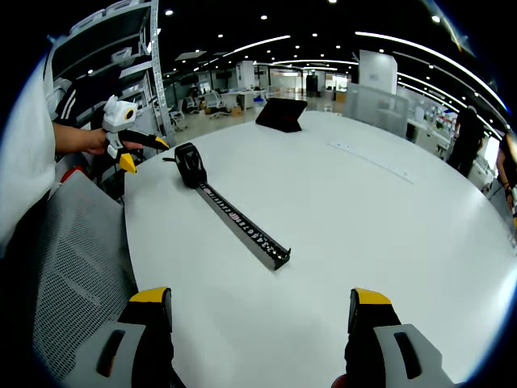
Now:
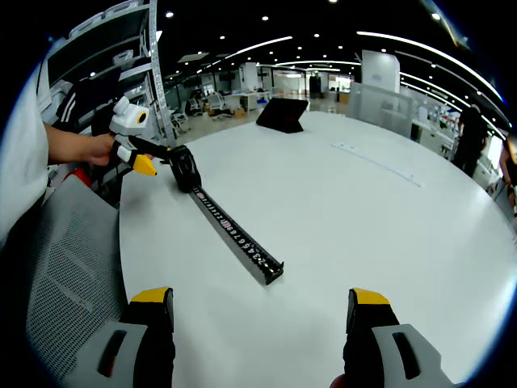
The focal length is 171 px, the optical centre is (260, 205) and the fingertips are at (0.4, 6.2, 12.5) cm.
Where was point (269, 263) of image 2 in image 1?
[277, 250]
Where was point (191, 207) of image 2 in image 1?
[199, 202]
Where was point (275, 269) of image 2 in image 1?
[282, 256]
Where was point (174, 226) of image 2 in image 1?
[183, 220]
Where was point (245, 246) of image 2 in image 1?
[254, 235]
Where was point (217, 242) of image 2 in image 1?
[226, 233]
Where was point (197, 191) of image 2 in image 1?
[204, 186]
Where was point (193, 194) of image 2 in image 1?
[200, 189]
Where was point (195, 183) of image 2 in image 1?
[202, 179]
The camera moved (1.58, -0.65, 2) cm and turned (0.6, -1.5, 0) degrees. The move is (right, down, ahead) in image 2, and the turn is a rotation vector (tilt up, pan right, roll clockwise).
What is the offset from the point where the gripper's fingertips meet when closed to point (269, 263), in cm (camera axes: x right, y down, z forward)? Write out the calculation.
Match in image 1: (277, 250)
Lens distortion: small
With the camera's turn undone = (277, 250) rotated by (-0.6, 1.5, 0) degrees = (282, 252)
Shift in x = 282 - 269 = 13 px
Pixels from centre = 282 - 260 = 22 px
Depth = (focal length · move right - pixels from centre · move ahead) / shift = (171 · 1.58 - 22 · 2) / 13 = (270.18 - 44) / 13 = 226.18 / 13 = 17.4 cm
Right of the camera ≈ 0.9 cm
Down from the camera ≈ 6.1 cm
From the fingertips = (right, down, depth) - fingertips = (0.9, 6.1, 17.4) - (0.4, 6.2, 12.5) = (0.5, -0.1, 4.9) cm
Is that point where the fingertips would close? no
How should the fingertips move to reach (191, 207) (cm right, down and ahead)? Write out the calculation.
Match in image 1: (199, 202)
Lens distortion: small
With the camera's turn undone = (199, 202) rotated by (-0.6, 1.5, 0) degrees = (204, 204)
Shift in x = 204 - 191 = 13 px
Pixels from centre = 204 - 260 = -56 px
Depth = (focal length · move right - pixels from centre · move ahead) / shift = (171 · 1.58 - (-56) · 2) / 13 = (270.18 - (-112)) / 13 = 382.18 / 13 = 29.4 cm
Right of the camera ≈ -12.5 cm
Down from the camera ≈ 0.3 cm
From the fingertips = (right, down, depth) - fingertips = (-12.5, 0.3, 29.4) - (0.4, 6.2, 12.5) = (-12.9, -5.9, 16.9) cm
Is that point where the fingertips would close? no
